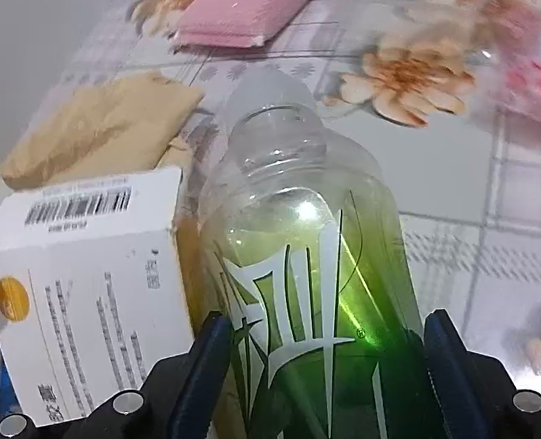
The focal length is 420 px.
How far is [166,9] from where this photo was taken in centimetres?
35.6

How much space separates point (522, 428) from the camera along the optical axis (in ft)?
0.207

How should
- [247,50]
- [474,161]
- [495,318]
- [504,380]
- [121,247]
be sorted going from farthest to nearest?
[247,50], [474,161], [495,318], [121,247], [504,380]

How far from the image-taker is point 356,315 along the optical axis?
10.7 centimetres

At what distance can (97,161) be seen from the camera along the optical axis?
0.715 feet

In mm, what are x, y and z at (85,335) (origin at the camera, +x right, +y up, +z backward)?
(-58, -35, -116)

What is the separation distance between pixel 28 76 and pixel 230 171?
1.186 ft

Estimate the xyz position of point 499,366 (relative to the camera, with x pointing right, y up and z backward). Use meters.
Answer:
(0.054, -0.036, -0.084)

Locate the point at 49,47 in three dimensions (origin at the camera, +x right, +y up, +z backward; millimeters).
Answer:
(-245, 181, -377)

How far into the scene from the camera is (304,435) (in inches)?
3.89

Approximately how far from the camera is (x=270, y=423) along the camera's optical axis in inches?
4.15

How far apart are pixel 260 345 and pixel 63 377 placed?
68mm

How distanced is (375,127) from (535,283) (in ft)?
0.359

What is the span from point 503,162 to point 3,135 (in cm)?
43.1

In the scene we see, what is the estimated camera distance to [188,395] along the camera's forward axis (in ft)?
0.287

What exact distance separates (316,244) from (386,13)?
0.650 feet

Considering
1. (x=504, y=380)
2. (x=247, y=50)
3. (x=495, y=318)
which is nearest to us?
(x=504, y=380)

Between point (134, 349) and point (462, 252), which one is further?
point (462, 252)

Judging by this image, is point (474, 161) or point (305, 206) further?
point (474, 161)

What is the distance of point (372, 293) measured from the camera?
109 millimetres

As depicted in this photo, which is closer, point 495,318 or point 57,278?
point 57,278

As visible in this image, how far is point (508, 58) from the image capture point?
19.0 cm
